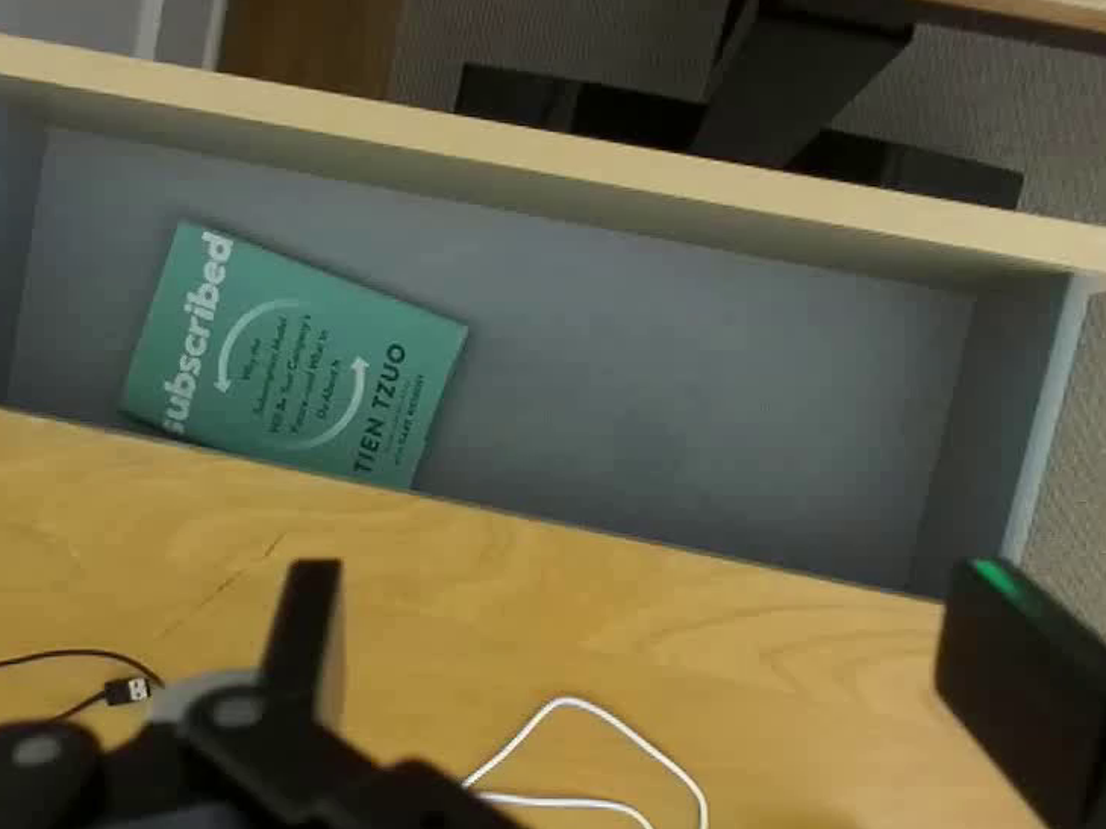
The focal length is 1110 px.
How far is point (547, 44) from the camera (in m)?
1.292
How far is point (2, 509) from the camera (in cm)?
67.3
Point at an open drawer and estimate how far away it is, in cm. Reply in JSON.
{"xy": [509, 149], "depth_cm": 66.6}
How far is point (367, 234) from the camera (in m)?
0.849
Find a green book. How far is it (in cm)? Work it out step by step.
Position in the image: (300, 356)
Edges: (147, 315), (435, 419)
Span in the image = √((435 - 147)² + (419 - 315)²) = 306 px
True span ≈ 23.6 cm
Depth = focal length × true span / span in the image = 1110 × 23.6 / 306 = 85.6 cm
